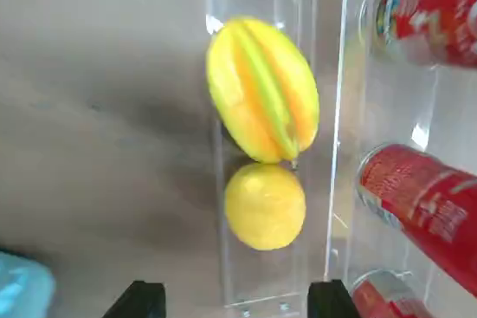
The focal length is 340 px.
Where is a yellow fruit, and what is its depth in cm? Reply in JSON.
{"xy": [265, 207], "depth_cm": 24.8}
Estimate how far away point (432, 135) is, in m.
0.330
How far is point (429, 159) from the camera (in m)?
0.199
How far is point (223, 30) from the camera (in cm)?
21.5
